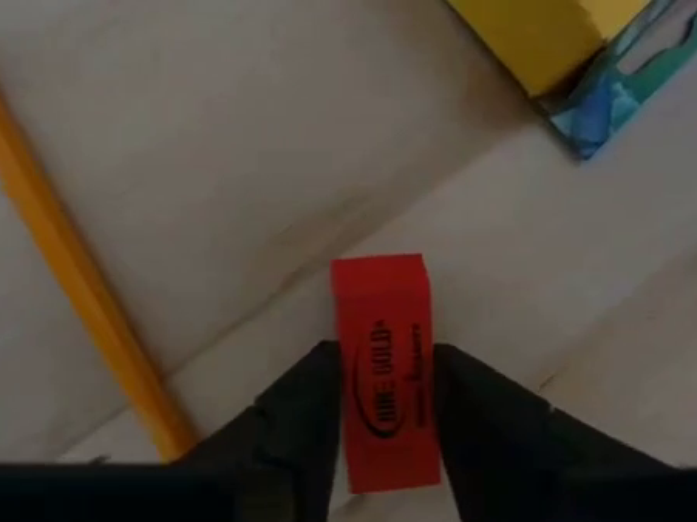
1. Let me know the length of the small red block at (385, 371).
approx. 4.4 cm
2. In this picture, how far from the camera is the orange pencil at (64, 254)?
approx. 9.4 cm
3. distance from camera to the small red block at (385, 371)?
approx. 9.2 cm
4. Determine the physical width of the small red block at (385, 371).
approx. 1.7 cm
